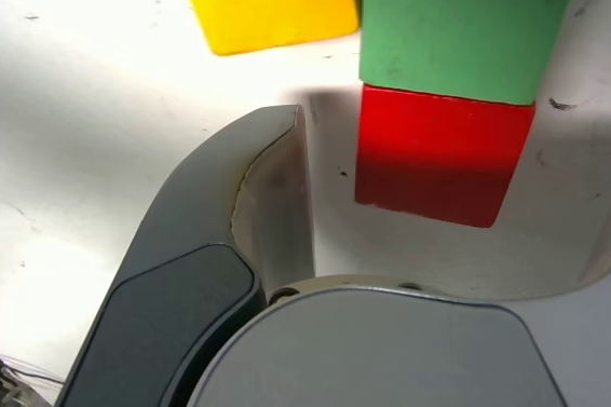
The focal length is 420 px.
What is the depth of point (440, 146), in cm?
10.6
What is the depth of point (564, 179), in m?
0.146
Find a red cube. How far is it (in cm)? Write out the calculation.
Position in the image: (438, 155)
Endpoints: (359, 148), (515, 166)
Apparent size = √((515 - 359)² + (166 - 148)²) = 157 px
Actual size ≈ 3.9 cm
Distance = focal length × actual size / apparent size = 420 × 3.9 / 157 = 10.4 cm
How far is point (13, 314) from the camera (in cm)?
40.3
